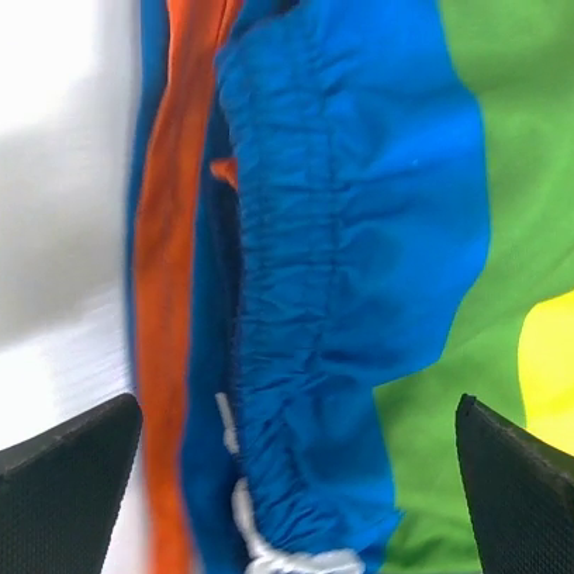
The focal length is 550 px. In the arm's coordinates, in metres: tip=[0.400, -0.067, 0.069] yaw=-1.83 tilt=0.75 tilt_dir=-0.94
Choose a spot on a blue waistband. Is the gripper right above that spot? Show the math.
Blue waistband: at (346, 255)
Going straight down, the gripper lands at: (265, 382)
Offset right in the picture: about 0.023 m
Offset up in the picture: about 0.037 m
Picture right, in the arm's axes = (cos(yaw), sin(yaw)) = (cos(-1.83), sin(-1.83)) = (-0.256, -0.967)
Picture up, in the arm's axes = (-sin(yaw), cos(yaw)) = (0.967, -0.256)
Move = offset right * picture right + offset up * picture up = 0.023 * (-0.256, -0.967) + 0.037 * (0.967, -0.256) = (0.030, -0.032) m
Goal = tip + move = (0.400, -0.067) + (0.030, -0.032) = (0.430, -0.099) m
Distance to move = sqrt(0.030^2 + (-0.032)^2) = 0.044 m
Lined up (within 0.02 m)? 0.044 >= 0.02, so no
